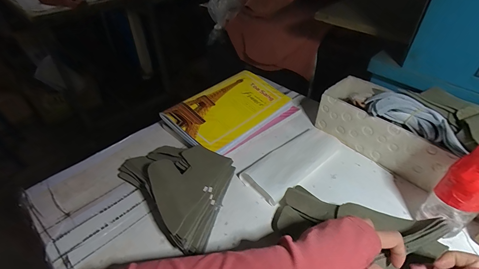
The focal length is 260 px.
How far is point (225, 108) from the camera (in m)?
0.572
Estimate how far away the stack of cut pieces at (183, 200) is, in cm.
45.3
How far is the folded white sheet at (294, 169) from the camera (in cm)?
50.8
